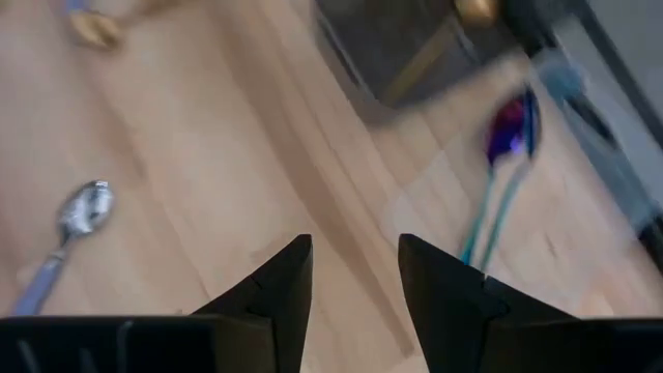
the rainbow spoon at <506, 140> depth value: 31 cm
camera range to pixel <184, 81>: 32 cm
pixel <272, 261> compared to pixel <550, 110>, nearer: pixel <272, 261>
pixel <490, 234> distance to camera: 33 cm
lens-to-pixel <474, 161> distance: 34 cm
